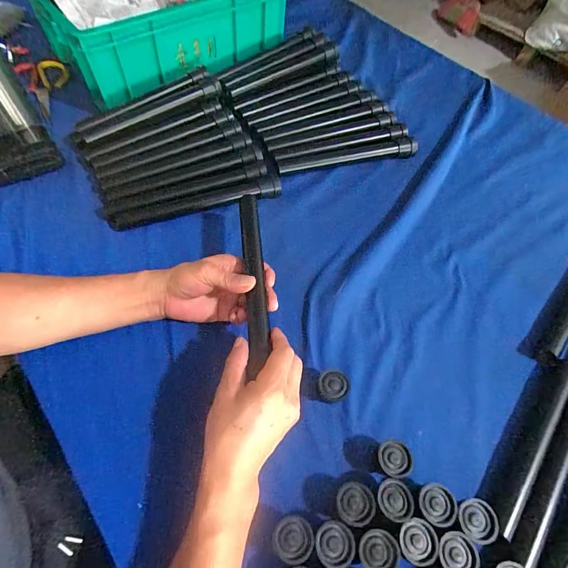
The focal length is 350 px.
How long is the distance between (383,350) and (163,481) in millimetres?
297

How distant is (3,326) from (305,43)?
0.692 m

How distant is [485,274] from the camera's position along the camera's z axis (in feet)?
1.670

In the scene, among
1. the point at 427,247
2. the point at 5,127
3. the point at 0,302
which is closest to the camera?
the point at 0,302

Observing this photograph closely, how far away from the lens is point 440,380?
0.423 meters

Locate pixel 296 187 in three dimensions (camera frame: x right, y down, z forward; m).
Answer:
(0.021, -0.157, 0.578)

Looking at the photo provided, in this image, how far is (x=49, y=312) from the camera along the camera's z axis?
383 mm

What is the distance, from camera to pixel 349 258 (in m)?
0.510

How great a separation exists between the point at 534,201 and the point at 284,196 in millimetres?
419

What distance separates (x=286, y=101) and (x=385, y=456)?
23.41 inches

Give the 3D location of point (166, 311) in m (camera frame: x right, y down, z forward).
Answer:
(-0.141, 0.033, 0.425)

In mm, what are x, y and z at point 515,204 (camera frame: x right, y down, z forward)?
(382, -132, 587)

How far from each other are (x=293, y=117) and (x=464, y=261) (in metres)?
0.379

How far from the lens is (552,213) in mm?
581

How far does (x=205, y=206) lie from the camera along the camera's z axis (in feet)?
1.748

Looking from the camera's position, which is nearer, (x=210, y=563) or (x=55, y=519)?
(x=210, y=563)

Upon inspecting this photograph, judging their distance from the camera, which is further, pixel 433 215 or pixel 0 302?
pixel 433 215

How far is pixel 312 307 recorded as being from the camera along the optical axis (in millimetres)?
465

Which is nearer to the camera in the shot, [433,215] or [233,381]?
[233,381]

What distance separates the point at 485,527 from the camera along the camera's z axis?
329 millimetres

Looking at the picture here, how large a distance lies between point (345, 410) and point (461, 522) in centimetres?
14.3

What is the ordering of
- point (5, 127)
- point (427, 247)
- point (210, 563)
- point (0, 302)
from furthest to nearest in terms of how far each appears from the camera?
point (5, 127) → point (427, 247) → point (0, 302) → point (210, 563)

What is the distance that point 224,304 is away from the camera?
17.26 inches
